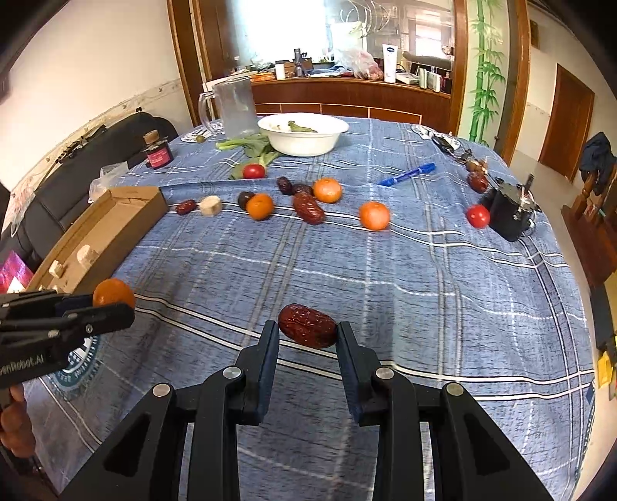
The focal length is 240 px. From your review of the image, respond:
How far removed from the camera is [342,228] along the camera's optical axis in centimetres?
24.6

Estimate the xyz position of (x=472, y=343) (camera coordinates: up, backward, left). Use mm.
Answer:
(-62, -147, -134)

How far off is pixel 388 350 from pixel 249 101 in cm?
48.8

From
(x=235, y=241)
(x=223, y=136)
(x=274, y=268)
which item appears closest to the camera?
(x=274, y=268)

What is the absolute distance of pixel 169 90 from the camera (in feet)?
3.657

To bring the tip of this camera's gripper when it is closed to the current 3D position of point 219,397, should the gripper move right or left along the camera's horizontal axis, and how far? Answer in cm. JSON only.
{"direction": "left", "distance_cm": 2.7}

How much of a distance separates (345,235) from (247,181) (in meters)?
0.163

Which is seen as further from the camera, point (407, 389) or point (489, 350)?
point (489, 350)

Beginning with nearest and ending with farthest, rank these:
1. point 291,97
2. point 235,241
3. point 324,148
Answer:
1. point 235,241
2. point 324,148
3. point 291,97

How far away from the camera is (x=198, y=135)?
495 millimetres

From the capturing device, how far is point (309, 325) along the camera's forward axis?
0.112 m

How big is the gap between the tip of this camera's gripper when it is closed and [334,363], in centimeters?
4.8

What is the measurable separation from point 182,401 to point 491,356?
20.4 cm

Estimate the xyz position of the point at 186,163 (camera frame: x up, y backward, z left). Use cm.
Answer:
(21.3, -41.8, 24.8)

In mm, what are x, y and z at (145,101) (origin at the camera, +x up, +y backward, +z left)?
(1089, -1010, 1051)

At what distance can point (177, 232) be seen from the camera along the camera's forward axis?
27.1 centimetres

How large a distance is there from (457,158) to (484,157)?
8.9 cm

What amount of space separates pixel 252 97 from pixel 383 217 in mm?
384

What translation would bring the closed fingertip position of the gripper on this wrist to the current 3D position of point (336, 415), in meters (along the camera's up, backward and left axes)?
(-0.062, -0.003, -0.019)

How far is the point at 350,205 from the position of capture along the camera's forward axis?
27.5cm

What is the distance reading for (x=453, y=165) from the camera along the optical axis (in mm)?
328

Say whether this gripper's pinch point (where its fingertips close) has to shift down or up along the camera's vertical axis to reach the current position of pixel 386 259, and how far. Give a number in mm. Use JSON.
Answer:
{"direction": "up", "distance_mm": 43}

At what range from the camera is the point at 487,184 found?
0.881 feet

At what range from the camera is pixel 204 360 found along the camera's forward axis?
165 millimetres

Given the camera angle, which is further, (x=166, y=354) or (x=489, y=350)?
(x=166, y=354)

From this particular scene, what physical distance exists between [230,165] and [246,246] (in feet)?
0.691

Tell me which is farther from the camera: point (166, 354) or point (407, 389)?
point (166, 354)
